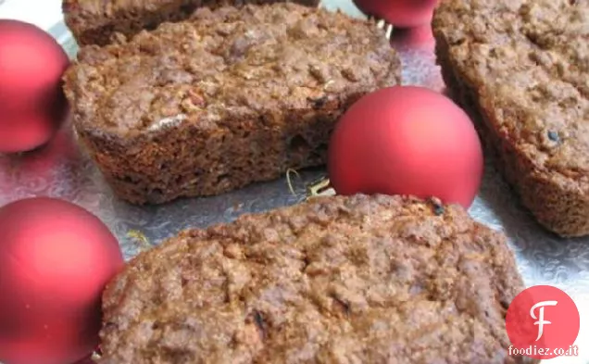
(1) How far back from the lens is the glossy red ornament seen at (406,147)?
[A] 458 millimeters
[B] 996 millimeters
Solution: A
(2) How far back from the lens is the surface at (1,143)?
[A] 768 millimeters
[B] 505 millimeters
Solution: B
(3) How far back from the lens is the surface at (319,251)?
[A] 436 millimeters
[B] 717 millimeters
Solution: A
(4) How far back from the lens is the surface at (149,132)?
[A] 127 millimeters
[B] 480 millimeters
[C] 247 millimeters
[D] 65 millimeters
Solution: B
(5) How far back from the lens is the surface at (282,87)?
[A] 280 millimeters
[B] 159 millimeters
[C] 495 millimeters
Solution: C
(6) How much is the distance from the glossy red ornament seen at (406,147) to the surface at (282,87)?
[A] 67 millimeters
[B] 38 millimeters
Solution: A
